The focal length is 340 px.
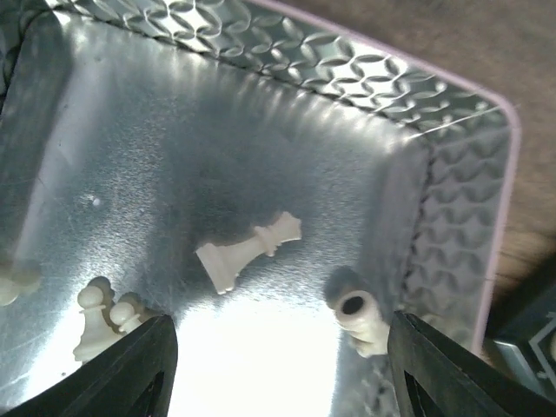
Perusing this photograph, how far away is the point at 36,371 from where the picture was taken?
124 millimetres

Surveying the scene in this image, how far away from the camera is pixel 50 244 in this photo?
0.125 meters

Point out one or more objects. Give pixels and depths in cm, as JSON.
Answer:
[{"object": "pink tray", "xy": [511, 166], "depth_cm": 11.3}]

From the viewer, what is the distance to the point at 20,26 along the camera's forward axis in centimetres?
11.7

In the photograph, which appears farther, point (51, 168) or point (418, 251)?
point (418, 251)

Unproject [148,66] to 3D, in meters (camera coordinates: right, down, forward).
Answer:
(-0.052, -0.057, 0.132)

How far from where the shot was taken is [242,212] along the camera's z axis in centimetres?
14.0

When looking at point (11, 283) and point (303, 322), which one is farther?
point (303, 322)

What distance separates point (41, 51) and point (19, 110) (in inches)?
0.90

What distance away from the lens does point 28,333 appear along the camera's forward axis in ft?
0.405

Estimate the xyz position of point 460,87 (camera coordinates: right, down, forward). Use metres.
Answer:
(0.059, -0.041, 0.112)

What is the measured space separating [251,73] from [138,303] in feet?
0.337

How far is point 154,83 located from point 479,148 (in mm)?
127

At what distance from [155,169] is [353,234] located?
0.286 ft

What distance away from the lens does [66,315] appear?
126mm

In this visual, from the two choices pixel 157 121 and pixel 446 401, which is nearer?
pixel 446 401

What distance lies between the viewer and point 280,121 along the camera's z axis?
0.144 meters

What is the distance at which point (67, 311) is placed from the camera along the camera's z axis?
0.126m
